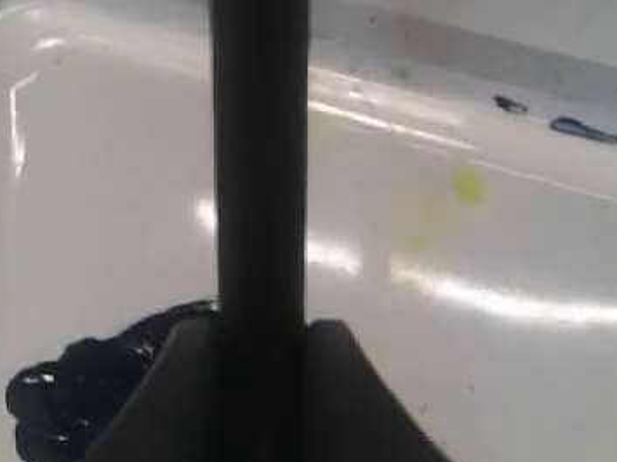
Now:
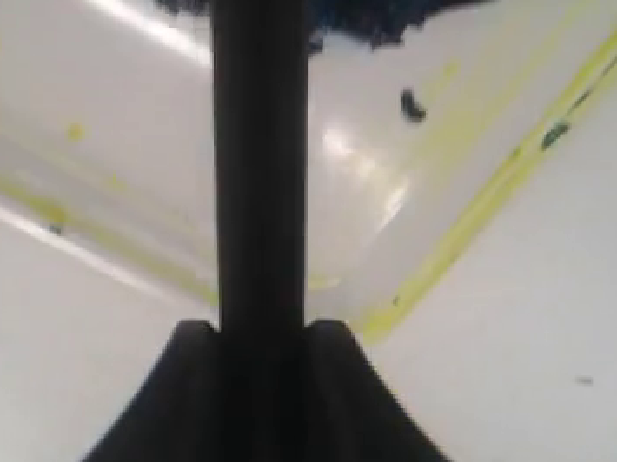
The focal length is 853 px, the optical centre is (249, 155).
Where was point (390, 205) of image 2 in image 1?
out of view
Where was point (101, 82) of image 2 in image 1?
out of view
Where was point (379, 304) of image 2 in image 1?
out of view
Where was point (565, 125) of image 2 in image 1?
out of view
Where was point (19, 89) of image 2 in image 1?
out of view
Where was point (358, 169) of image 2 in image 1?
out of view
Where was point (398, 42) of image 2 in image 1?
out of view
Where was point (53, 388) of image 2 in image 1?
out of view
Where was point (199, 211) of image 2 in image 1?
out of view
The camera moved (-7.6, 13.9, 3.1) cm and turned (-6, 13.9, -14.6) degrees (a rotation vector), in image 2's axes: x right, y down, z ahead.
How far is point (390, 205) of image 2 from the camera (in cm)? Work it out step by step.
Same point in image 1: out of view, so can't triangulate
Depth by eye ≈ 24.1 cm
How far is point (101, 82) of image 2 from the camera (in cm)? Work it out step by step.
Same point in image 1: out of view, so can't triangulate
Depth by eye ≈ 23.5 cm
